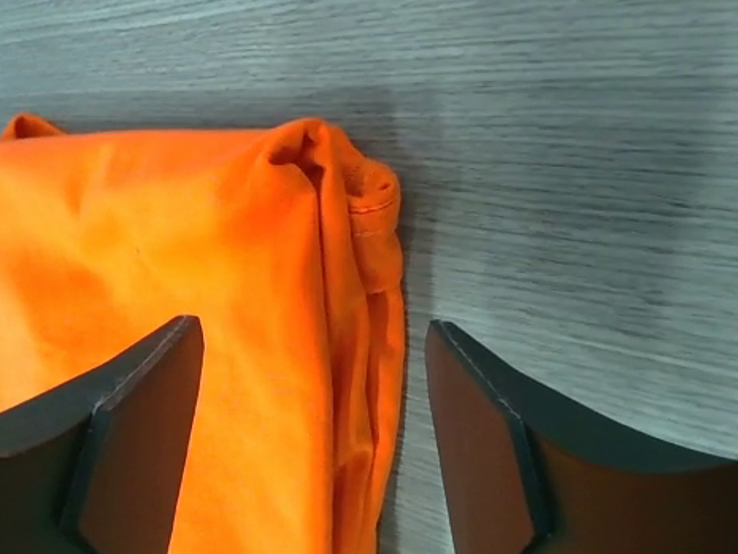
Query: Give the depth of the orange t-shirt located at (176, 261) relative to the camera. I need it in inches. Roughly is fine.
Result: 7 in
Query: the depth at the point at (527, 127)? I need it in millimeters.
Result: 157 mm
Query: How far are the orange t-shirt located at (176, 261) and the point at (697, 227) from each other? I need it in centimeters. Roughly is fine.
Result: 14 cm
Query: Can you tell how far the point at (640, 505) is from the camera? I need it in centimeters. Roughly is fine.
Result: 5 cm
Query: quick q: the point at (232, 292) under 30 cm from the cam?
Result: yep
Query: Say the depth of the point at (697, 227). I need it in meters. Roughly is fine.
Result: 0.14 m
